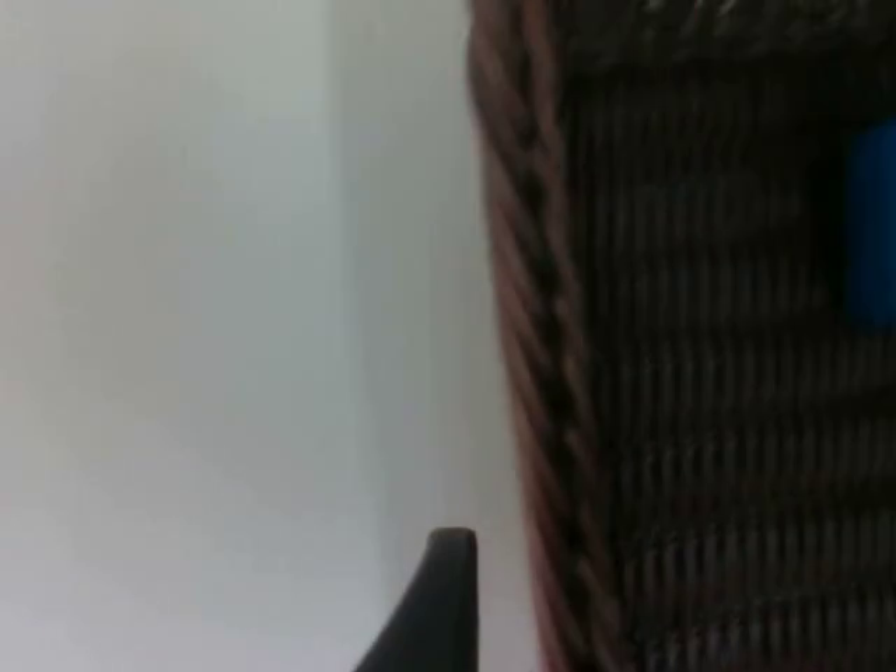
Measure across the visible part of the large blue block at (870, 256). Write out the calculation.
Physical size ≈ 5.2 cm
Endpoints: (870, 130), (870, 324)
Apparent size = 324 - 130 = 194 px
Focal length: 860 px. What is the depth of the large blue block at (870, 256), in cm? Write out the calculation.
Depth = focal length × physical size / apparent size = 860 × 5.2 / 194 = 23.1 cm
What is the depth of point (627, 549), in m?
0.222
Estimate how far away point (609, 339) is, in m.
0.227
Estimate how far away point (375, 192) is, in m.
0.230
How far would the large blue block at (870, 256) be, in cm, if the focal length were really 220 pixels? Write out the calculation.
Depth = focal length × physical size / apparent size = 220 × 5.2 / 194 = 5.9 cm
